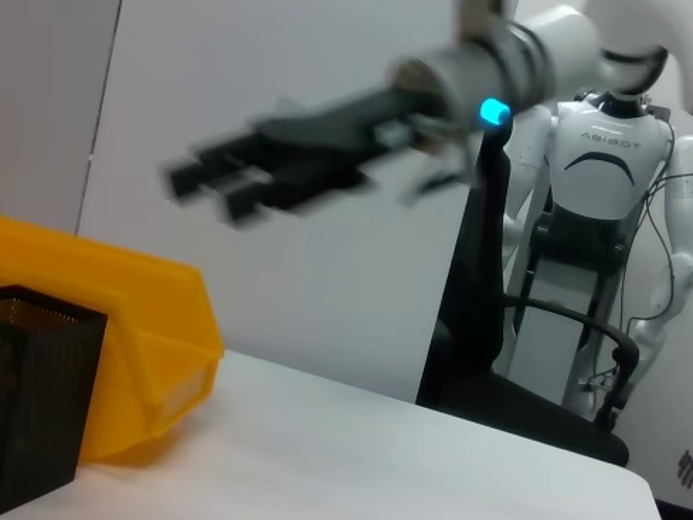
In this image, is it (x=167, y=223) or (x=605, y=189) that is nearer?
(x=167, y=223)

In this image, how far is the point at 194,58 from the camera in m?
0.90

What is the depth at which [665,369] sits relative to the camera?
9.056 feet

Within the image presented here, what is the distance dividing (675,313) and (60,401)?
210.7cm

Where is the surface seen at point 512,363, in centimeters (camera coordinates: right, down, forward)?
(51.4, 32.1, 269.1)

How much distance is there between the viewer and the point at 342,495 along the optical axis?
2.018ft

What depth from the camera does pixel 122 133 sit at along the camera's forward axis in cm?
91.5

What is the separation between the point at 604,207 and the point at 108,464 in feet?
6.76

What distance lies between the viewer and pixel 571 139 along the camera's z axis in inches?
93.84

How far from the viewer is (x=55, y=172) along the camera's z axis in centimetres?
86.6

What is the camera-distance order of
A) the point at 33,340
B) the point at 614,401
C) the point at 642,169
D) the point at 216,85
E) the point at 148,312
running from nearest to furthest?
the point at 33,340 → the point at 148,312 → the point at 216,85 → the point at 614,401 → the point at 642,169

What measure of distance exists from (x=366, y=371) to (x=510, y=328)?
1849 millimetres

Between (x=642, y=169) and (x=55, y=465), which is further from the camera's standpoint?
(x=642, y=169)

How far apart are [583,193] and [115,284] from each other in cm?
195.7

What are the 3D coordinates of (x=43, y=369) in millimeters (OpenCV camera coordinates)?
(-168, 60, 481)

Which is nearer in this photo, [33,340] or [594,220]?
[33,340]

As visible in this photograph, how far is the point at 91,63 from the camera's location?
0.88 metres

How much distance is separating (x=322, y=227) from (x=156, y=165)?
189mm

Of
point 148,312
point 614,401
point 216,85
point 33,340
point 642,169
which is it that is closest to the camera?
point 33,340

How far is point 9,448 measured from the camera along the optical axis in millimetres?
474

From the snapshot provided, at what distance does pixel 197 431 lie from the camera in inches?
26.31

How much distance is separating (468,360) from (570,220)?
2.154ft

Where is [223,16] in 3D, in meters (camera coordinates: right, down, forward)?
(-0.127, -0.251, 0.888)
